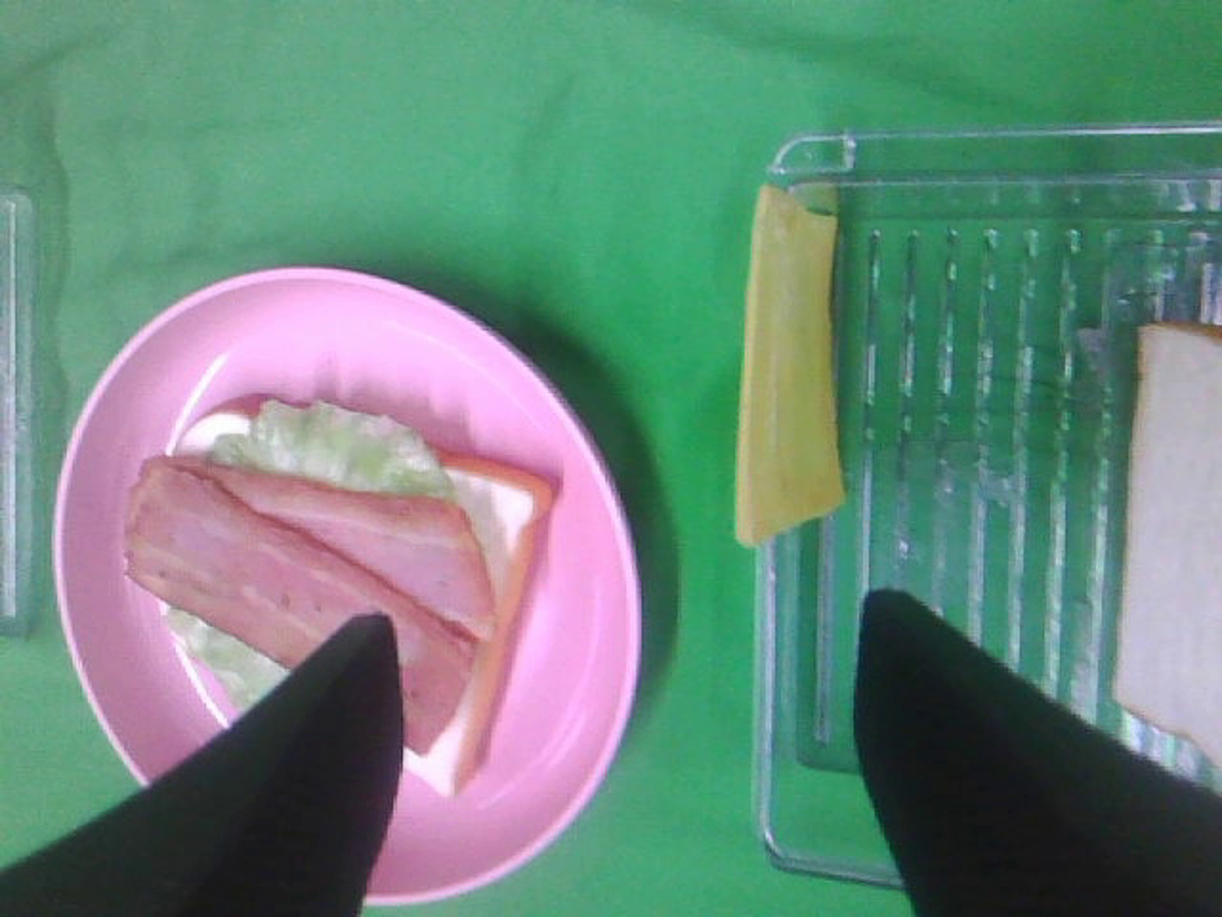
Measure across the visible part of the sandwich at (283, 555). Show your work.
Real size ≈ 14.0 cm
Opposite edges: (130, 497), (512, 643)
Size in the image = √((512 - 130)² + (643 - 497)²) = 409 px
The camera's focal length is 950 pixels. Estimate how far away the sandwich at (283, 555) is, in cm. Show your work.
Depth = focal length × real size / size in the image = 950 × 14.0 / 409 = 32.5 cm
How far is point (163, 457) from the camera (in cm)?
32.7
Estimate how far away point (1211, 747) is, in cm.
23.0
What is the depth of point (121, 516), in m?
0.346
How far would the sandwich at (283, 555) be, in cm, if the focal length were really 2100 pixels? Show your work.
Depth = focal length × real size / size in the image = 2100 × 14.0 / 409 = 71.9 cm
